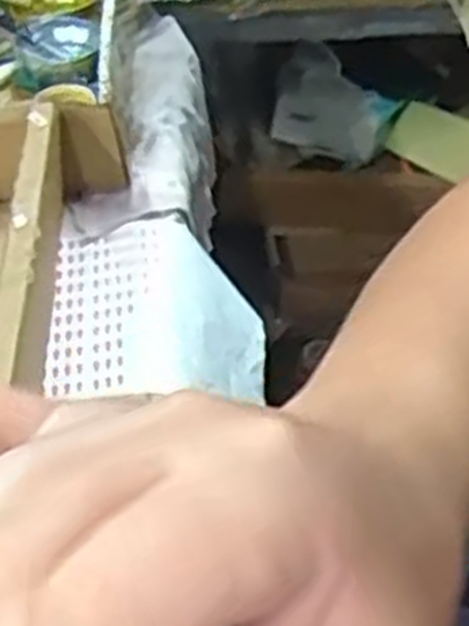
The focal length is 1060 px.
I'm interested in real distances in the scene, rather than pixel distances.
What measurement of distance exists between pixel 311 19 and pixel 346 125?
0.278 metres

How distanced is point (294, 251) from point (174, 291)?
434 millimetres

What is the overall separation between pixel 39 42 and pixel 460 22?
28.1cm

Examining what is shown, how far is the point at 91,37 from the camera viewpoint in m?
0.586

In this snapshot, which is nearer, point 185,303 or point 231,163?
point 185,303

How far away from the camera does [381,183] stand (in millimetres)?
896

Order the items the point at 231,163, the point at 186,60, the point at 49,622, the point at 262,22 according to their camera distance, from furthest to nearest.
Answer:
the point at 231,163 → the point at 262,22 → the point at 186,60 → the point at 49,622

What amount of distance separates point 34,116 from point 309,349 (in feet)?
1.829

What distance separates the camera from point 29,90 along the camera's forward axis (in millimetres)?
578

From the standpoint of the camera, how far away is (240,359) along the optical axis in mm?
464

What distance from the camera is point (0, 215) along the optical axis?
0.491 meters

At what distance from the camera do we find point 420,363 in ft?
0.890

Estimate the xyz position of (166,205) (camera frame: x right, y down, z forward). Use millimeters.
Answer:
(-33, -51, 505)

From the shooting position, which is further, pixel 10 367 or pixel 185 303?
pixel 185 303

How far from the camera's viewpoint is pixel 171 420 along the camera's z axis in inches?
7.19

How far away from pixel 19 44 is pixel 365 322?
345 millimetres

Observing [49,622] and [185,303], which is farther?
[185,303]

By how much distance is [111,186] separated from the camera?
20.08 inches

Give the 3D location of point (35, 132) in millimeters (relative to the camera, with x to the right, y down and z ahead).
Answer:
(-87, -79, 457)

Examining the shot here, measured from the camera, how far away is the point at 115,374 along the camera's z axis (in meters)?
0.424

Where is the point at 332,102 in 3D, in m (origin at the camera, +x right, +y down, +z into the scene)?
(0.087, -0.186, 0.941)

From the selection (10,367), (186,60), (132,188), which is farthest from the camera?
(186,60)
